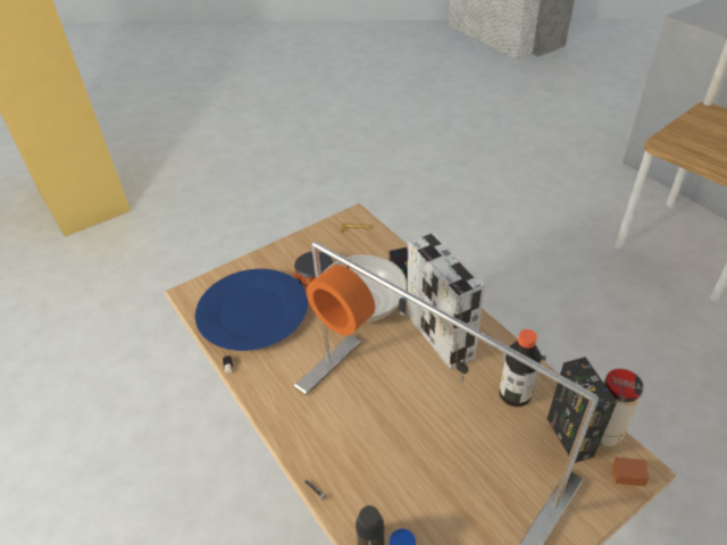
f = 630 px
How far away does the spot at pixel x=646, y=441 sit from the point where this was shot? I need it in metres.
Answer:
1.80 m
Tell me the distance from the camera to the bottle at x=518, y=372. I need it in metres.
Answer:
1.07 m
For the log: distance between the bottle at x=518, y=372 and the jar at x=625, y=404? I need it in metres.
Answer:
0.18 m
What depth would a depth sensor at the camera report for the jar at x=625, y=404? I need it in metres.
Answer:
0.99 m
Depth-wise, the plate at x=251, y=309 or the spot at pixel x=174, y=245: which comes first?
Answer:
the plate at x=251, y=309
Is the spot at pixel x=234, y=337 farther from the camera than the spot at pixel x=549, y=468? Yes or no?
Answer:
yes
